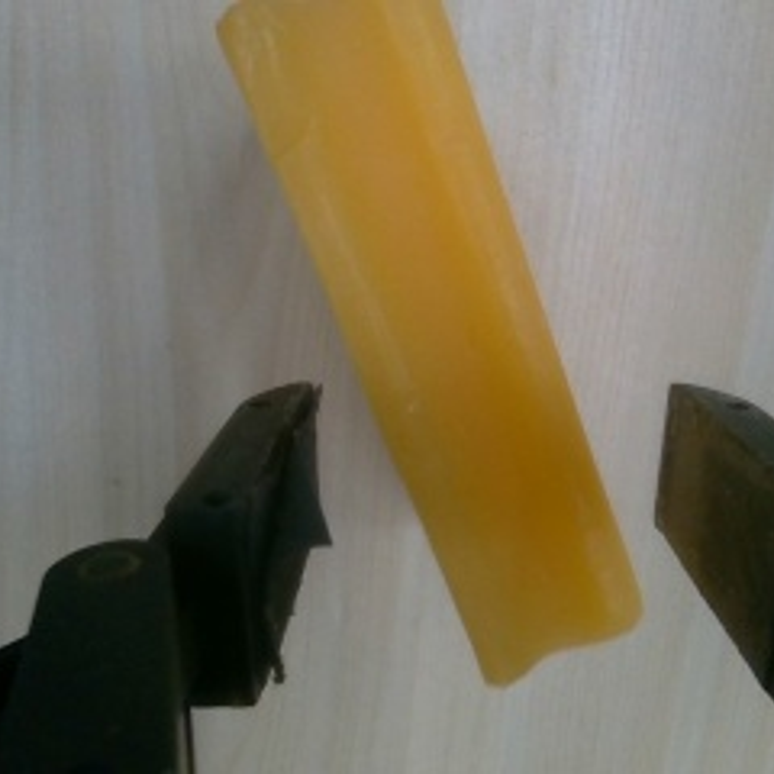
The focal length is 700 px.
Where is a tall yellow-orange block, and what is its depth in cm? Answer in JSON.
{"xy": [346, 69], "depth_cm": 9.8}
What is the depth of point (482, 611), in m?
0.12
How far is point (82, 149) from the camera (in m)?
0.15
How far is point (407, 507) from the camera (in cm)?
18.0
